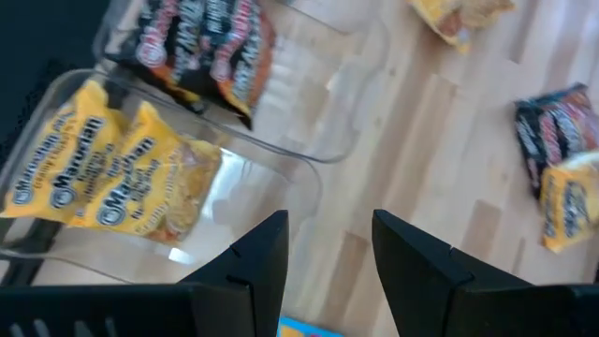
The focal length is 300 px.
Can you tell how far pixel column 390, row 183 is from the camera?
About 420 millimeters.
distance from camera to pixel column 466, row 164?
About 443 millimeters.
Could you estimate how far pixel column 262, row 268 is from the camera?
About 66 millimeters.
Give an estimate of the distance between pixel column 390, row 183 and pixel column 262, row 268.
About 378 millimeters.
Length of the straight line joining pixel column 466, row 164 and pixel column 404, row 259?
About 424 millimeters.
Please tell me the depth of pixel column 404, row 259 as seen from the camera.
About 79 millimeters.
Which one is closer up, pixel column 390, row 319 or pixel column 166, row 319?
Pixel column 166, row 319.
